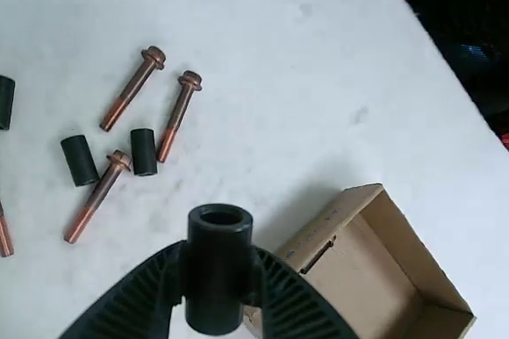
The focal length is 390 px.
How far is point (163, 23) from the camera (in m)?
0.32
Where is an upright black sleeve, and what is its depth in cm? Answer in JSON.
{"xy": [217, 280], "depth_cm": 12.3}
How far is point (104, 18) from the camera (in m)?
0.30
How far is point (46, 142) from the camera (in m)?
0.29
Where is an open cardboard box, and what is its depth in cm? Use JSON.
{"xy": [386, 271], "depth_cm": 37.2}
